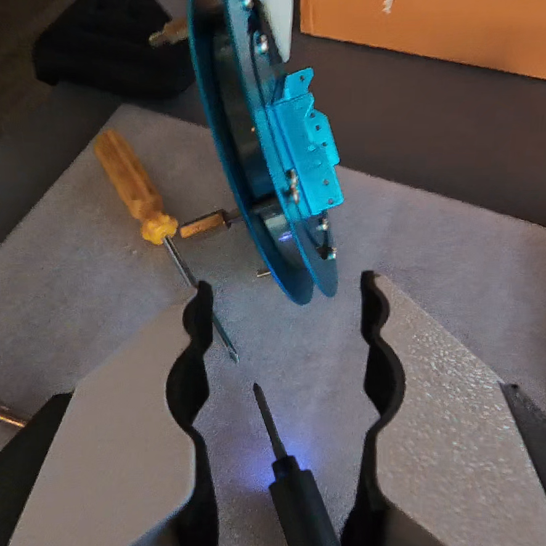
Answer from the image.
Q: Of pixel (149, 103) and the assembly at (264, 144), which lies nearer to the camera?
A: assembly at (264, 144)
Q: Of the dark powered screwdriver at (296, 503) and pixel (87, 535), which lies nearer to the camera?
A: pixel (87, 535)
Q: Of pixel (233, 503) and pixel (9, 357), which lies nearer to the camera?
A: pixel (233, 503)
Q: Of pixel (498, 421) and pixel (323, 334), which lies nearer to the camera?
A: pixel (498, 421)
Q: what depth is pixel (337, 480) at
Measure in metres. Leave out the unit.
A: 0.179
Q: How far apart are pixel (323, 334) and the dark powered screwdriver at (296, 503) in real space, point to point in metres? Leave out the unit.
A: 0.076
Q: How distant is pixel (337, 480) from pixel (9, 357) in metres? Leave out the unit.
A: 0.145
